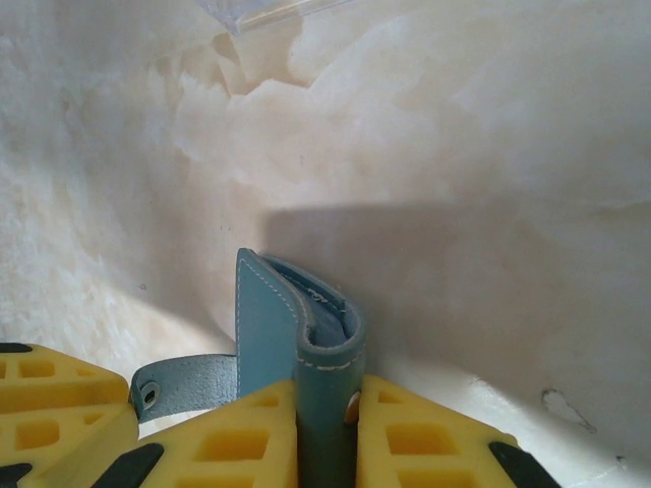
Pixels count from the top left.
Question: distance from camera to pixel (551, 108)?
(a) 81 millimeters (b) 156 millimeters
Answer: (a)

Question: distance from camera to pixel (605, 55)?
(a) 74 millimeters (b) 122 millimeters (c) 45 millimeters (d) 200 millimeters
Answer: (a)

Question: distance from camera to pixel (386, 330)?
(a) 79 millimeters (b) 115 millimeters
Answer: (b)

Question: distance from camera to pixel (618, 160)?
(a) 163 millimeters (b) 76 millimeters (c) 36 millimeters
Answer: (b)

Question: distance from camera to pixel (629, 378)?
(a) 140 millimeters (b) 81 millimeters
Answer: (b)

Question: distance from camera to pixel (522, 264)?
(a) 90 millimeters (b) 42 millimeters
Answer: (a)

